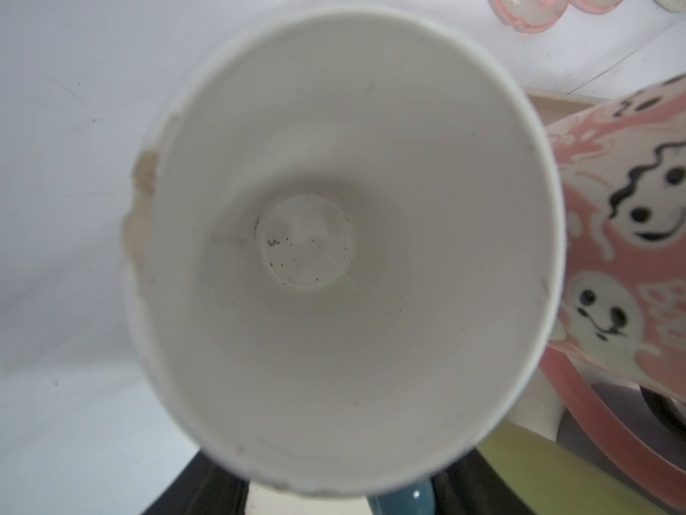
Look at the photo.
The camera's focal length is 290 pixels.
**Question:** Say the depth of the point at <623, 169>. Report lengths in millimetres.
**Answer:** 69 mm

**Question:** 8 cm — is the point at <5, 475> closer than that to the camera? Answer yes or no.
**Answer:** No

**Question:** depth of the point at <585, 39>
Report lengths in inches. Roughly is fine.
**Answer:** 8 in

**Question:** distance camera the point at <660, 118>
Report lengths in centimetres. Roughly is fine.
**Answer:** 7 cm

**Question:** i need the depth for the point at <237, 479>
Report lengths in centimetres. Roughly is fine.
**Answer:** 8 cm

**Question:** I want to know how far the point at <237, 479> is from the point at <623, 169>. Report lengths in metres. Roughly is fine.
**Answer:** 0.12 m

